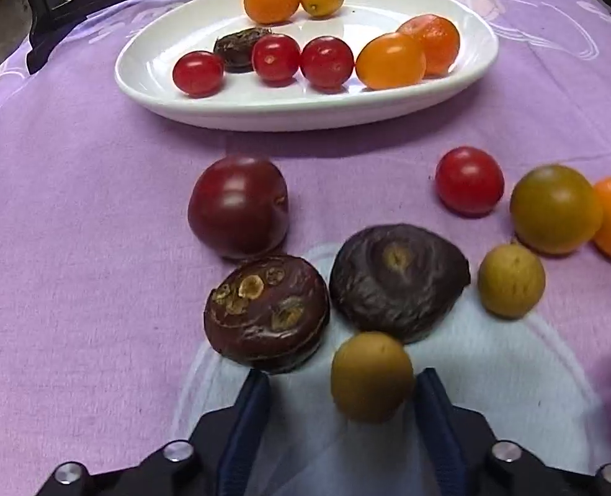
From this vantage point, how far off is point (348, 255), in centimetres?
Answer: Roughly 13 cm from the viewpoint.
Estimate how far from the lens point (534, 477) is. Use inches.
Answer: Maybe 2 in.
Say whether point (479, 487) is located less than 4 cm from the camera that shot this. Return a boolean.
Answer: False
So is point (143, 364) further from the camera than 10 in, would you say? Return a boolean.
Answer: False
